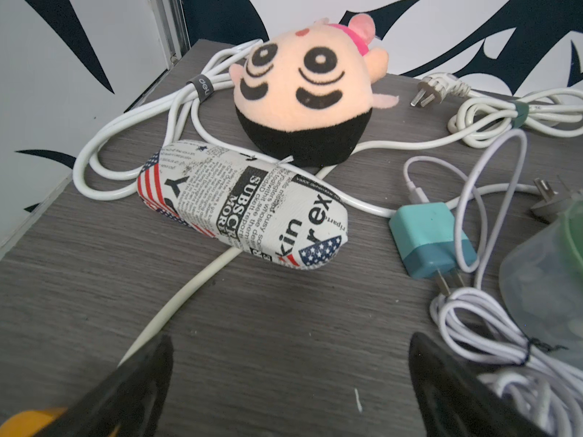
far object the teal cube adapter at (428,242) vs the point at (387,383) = teal cube adapter at (428,242)
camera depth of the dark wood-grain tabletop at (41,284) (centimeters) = 15.2
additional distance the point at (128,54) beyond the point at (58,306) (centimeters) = 16.0
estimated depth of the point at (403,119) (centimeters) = 28.8
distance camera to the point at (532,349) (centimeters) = 14.4
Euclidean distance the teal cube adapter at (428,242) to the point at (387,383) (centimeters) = 8.6
